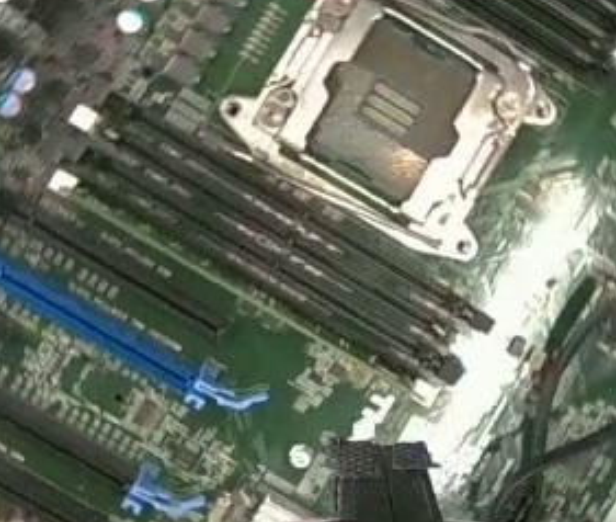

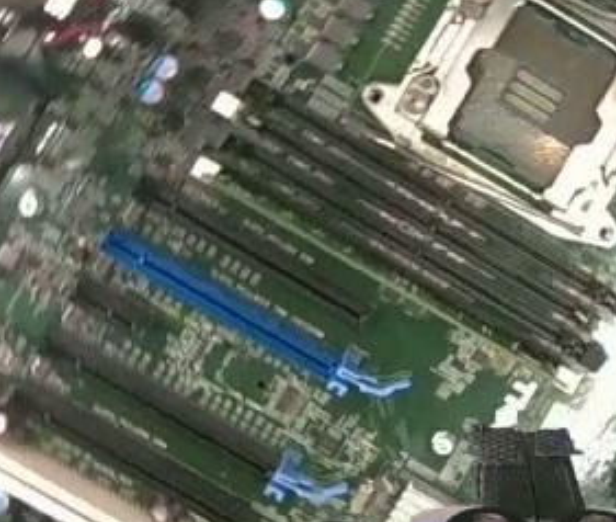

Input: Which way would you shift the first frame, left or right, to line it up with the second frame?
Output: right
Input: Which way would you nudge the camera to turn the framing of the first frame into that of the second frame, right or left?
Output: left
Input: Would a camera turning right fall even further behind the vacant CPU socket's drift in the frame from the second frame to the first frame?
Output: yes
